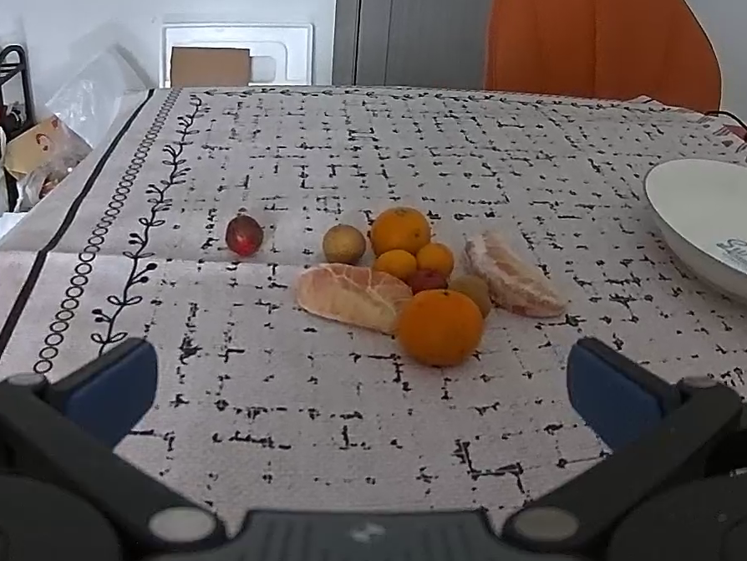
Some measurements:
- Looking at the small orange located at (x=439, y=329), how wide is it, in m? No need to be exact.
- 0.04m
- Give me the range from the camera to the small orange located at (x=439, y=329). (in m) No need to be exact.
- 0.31m
